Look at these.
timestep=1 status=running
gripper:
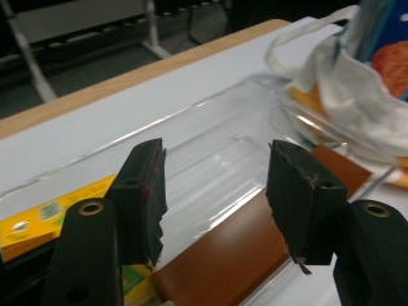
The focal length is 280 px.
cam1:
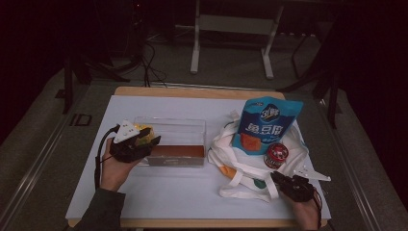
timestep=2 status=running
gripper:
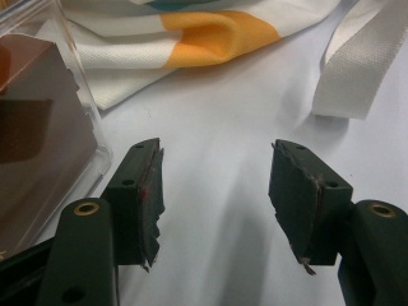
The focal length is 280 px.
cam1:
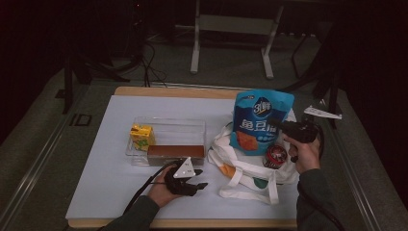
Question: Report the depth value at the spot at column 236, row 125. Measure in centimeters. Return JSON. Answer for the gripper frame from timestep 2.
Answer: {"answer_cm": 14.9}

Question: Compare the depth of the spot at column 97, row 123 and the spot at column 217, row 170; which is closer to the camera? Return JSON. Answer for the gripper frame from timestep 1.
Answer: {"answer": "spot at column 217, row 170"}

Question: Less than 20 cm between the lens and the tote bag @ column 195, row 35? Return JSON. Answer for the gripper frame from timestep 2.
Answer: {"answer": true}

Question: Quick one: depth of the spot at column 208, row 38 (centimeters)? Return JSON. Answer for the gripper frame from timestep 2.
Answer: {"answer_cm": 14.4}

